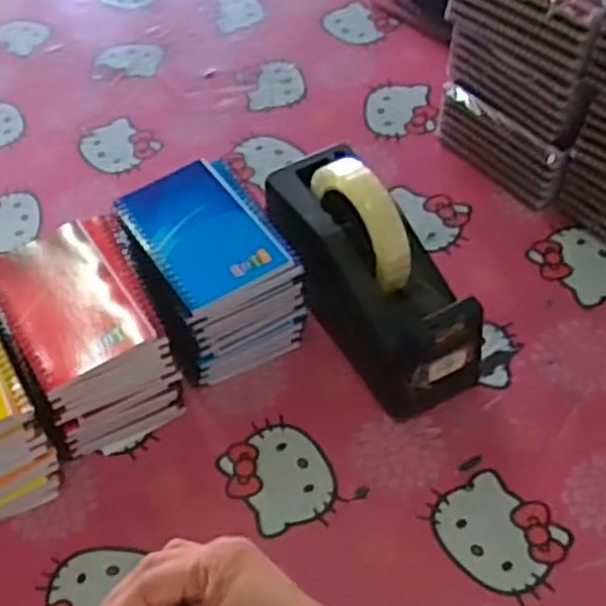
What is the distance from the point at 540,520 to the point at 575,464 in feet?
0.170

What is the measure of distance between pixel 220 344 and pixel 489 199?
29.5 cm

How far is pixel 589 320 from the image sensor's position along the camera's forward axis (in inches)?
25.41

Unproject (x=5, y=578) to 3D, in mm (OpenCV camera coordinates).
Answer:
(-205, 190, 510)

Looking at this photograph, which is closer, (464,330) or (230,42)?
(464,330)

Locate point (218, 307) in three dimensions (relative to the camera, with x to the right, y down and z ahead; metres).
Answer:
(-0.059, 0.003, 0.542)

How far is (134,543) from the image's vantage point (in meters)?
0.529

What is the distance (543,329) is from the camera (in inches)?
25.17

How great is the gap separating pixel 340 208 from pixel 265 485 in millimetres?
210

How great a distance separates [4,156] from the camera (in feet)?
2.547

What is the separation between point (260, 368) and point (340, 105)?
33.2 cm

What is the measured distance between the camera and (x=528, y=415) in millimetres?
592

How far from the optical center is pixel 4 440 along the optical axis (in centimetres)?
49.4

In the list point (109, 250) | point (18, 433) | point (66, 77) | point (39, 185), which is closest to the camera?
point (18, 433)

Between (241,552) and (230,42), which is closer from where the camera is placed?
(241,552)

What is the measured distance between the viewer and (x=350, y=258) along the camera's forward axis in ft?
1.912

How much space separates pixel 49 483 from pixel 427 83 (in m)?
0.549

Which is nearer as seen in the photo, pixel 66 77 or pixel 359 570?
pixel 359 570

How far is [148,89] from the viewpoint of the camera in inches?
33.16

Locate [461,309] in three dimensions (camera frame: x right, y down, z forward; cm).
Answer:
(10.5, 0.5, 54.2)

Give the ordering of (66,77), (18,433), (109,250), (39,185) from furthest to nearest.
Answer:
(66,77)
(39,185)
(109,250)
(18,433)

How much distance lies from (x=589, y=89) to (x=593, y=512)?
323mm

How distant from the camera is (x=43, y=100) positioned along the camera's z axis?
2.734 ft
